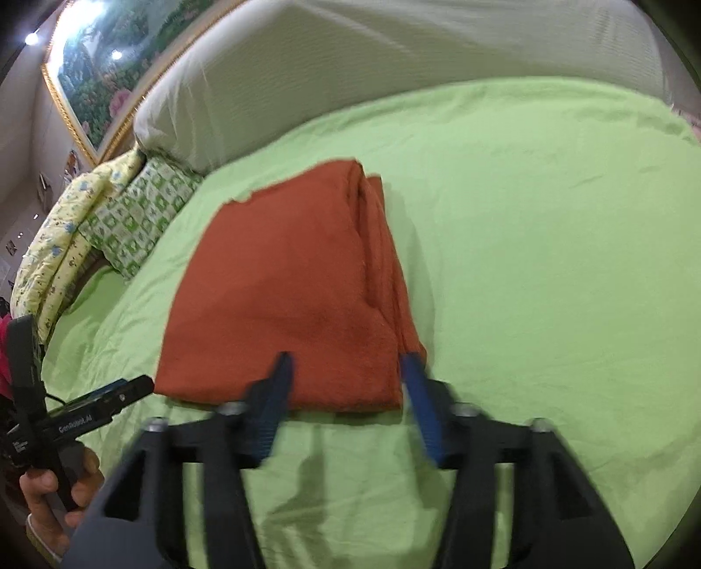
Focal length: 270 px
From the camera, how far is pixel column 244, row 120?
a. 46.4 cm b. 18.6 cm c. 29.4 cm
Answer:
a
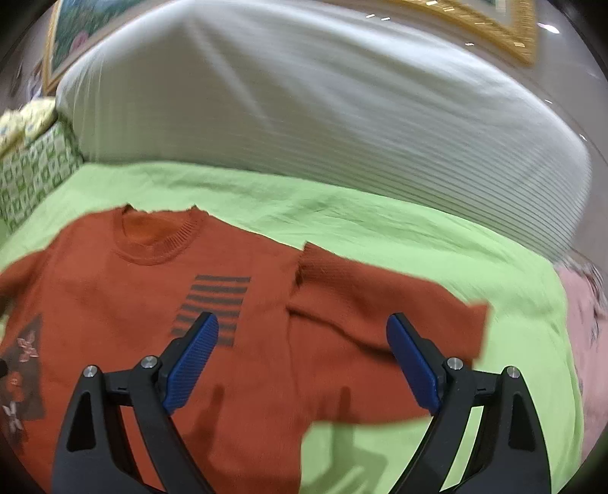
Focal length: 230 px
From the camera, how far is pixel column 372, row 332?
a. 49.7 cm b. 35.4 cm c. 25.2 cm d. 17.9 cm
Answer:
d
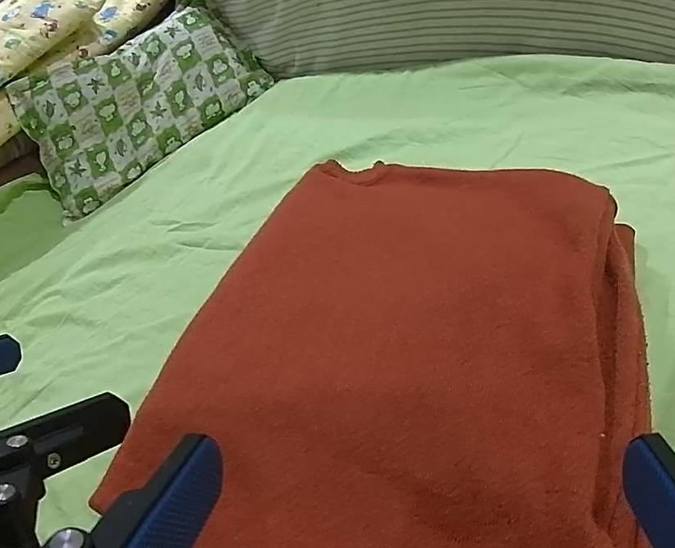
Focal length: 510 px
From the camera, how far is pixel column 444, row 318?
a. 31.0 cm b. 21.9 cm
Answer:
b
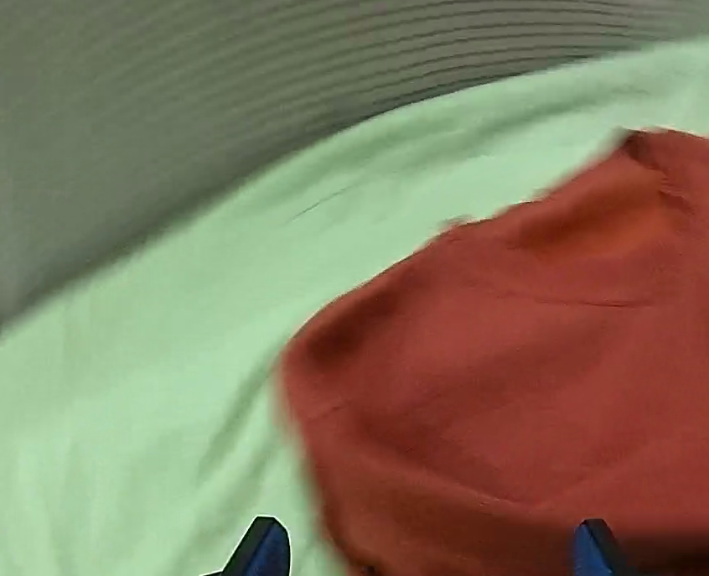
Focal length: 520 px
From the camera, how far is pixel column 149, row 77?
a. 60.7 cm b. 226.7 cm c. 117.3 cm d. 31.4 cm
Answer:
d
